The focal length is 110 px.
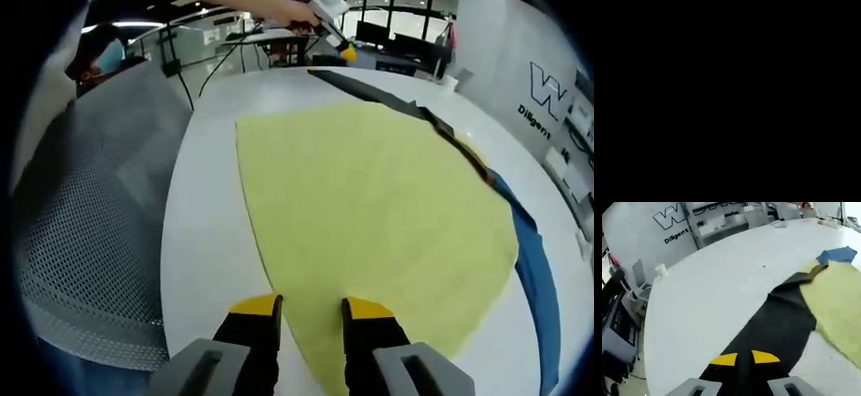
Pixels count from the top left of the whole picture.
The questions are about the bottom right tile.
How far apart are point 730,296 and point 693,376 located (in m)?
0.220

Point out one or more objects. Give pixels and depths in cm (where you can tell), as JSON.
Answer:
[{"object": "white bench", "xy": [702, 301], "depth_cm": 32.8}, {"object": "black garment", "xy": [773, 325], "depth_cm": 20.7}, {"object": "yellow template", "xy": [850, 314]}]

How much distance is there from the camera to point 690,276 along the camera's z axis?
48.2 centimetres

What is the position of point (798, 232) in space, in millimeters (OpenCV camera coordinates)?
(452, -476, 585)

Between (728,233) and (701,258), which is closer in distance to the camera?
(701,258)

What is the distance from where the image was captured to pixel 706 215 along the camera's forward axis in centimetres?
190.0

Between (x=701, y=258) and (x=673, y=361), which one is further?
(x=701, y=258)

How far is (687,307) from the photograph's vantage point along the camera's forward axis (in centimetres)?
33.2

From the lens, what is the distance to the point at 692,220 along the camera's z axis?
1412 millimetres

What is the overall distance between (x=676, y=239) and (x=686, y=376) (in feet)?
8.049

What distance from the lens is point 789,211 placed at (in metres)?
1.005

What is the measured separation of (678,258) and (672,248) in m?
0.284

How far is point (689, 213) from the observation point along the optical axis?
1.295 m

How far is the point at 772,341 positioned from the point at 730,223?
7.563ft

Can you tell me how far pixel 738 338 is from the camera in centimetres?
20.9

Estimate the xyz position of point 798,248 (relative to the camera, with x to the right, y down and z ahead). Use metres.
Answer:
(0.299, -0.231, 0.405)

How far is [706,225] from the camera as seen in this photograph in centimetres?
162.2

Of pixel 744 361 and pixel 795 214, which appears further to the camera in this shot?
pixel 795 214
